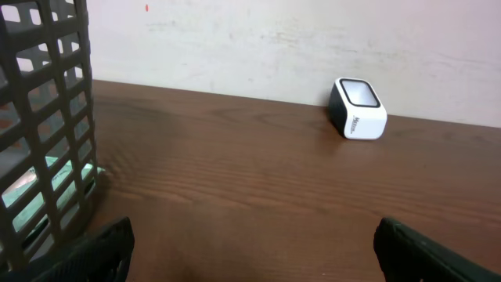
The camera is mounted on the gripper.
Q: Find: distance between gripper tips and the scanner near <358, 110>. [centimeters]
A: 43.9 cm
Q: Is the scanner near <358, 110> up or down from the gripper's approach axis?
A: down
